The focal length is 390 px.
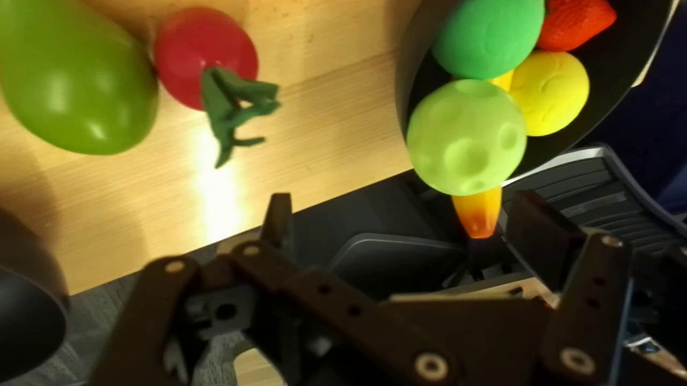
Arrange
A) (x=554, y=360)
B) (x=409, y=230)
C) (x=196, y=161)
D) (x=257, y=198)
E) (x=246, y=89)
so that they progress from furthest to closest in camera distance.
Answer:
1. (x=409, y=230)
2. (x=257, y=198)
3. (x=196, y=161)
4. (x=246, y=89)
5. (x=554, y=360)

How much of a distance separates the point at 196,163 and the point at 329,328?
9.30 inches

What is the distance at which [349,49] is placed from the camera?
0.257m

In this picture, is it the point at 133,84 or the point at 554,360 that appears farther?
the point at 133,84

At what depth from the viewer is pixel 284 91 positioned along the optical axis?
0.265 meters

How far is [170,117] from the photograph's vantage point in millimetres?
253

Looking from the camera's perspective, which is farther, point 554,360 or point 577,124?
point 577,124

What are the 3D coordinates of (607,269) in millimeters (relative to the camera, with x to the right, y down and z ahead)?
(62, 18, 92)

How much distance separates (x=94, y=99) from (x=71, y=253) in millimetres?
192

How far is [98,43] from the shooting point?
172 mm

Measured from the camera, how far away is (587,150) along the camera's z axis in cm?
125.8

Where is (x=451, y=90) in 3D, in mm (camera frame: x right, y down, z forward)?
(58, -57, 215)

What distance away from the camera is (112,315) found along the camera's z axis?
1752 millimetres

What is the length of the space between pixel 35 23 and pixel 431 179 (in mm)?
199

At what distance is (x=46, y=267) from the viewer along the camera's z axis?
0.811 ft

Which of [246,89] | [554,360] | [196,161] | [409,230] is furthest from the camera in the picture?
[409,230]

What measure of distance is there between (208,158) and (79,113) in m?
0.115

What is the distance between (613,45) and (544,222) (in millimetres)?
205

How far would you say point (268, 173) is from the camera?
31.1cm

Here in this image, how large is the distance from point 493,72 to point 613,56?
11.1 centimetres

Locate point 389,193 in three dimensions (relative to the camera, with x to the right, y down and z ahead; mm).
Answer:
(169, -5, 1501)

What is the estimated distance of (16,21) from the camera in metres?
0.159

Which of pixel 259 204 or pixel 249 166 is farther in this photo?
pixel 259 204
